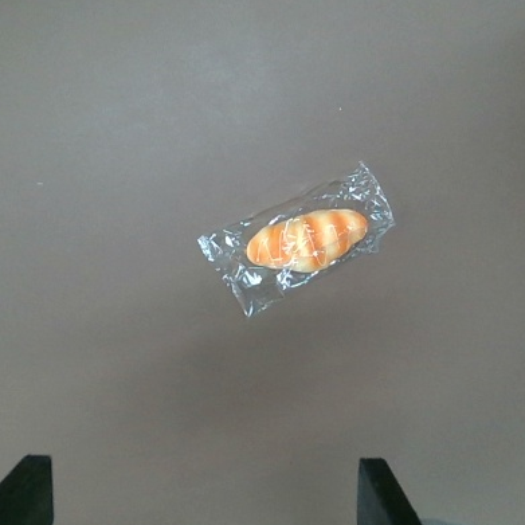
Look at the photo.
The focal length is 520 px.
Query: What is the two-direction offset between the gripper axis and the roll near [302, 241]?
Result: I'd say 8.2 cm right and 2.0 cm up.
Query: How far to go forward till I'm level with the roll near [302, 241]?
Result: Close to 40.5 cm.
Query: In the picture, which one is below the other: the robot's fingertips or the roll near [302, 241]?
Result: In the picture, the robot's fingertips are below the roll near [302, 241].
